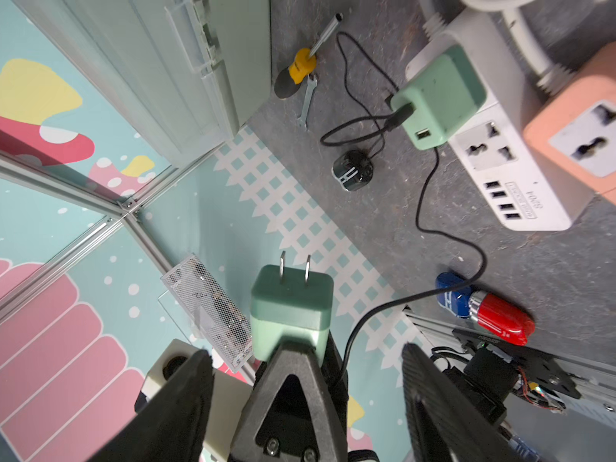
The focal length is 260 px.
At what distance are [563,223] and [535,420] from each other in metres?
0.599

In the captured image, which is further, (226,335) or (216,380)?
(226,335)

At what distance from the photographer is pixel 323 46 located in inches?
11.60

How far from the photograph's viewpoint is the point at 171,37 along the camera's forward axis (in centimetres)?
24.9

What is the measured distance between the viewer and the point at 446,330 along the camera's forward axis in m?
0.597

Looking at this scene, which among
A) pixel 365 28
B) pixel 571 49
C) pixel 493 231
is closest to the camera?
pixel 571 49

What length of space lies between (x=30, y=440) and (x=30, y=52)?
83.0cm

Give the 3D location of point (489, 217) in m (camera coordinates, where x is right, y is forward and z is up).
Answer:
(0.193, 0.278, 0.014)

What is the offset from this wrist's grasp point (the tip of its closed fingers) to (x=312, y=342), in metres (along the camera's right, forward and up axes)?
(0.003, 0.035, -0.004)

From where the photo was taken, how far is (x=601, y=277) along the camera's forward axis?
22.7 centimetres

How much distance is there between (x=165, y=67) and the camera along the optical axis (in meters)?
0.279

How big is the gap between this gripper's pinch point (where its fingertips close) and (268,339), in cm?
4.4

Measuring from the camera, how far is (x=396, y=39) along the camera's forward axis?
0.732 feet

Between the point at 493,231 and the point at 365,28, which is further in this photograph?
the point at 493,231

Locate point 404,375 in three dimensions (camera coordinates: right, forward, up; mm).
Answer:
(33, 91, -47)

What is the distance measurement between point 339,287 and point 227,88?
577 millimetres

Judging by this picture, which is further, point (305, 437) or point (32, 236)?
point (32, 236)

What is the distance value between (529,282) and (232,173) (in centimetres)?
73.0

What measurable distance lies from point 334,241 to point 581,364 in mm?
543

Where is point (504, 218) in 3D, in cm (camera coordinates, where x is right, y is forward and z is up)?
(16.9, 22.4, 1.0)

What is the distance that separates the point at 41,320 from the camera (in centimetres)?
68.1

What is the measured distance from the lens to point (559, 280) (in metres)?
0.263

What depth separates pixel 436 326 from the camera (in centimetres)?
62.7

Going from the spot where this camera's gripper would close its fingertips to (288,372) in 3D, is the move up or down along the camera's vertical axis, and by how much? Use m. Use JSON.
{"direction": "down", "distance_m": 0.020}

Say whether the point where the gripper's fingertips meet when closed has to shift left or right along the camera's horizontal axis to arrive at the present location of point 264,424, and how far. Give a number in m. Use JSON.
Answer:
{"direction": "left", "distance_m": 0.026}

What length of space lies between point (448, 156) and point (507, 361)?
361 mm

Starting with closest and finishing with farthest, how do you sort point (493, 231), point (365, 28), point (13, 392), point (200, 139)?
1. point (365, 28)
2. point (493, 231)
3. point (200, 139)
4. point (13, 392)
